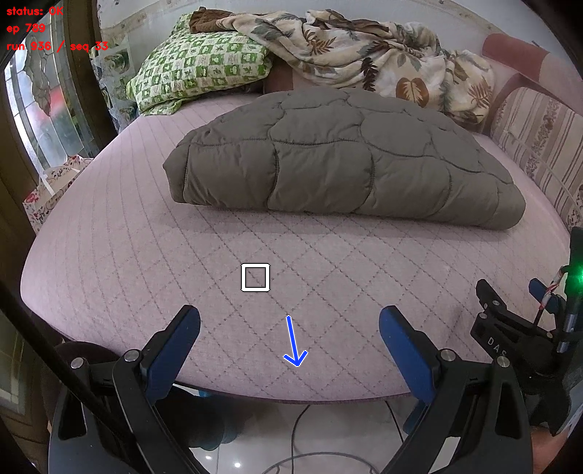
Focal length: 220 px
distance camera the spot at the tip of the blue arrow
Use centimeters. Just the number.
16.9
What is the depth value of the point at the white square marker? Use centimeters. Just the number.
21.5
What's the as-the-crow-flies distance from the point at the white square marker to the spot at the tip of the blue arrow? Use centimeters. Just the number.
9.2
